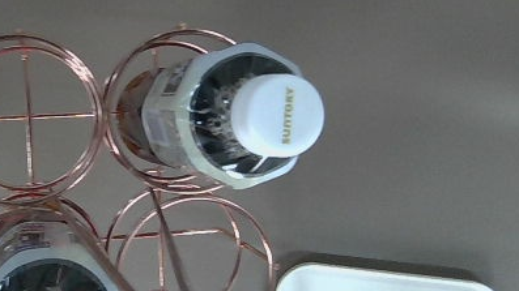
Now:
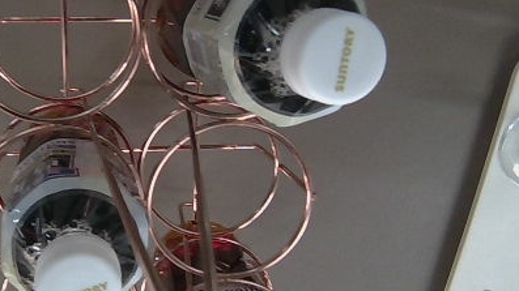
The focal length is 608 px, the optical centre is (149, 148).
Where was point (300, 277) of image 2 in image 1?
out of view
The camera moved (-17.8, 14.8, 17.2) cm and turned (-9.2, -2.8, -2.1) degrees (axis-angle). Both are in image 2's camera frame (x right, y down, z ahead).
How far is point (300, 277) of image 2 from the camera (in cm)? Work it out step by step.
In image 1: out of view, so can't triangulate
Depth by eye ≈ 51.7 cm
